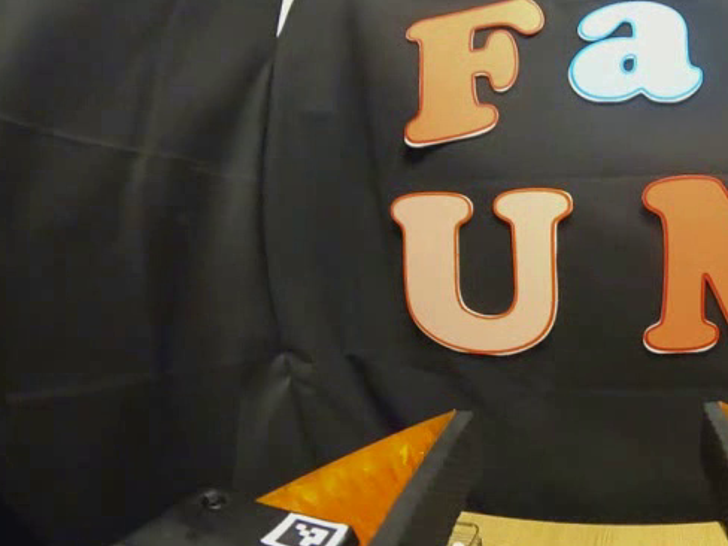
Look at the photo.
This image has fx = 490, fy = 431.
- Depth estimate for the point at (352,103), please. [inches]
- 37.1 inches
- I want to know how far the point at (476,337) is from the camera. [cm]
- 78.4 centimetres
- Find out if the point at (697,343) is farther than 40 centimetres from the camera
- yes
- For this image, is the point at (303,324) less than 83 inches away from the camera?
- yes
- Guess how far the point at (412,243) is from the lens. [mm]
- 850 millimetres
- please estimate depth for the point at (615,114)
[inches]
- 25.5 inches
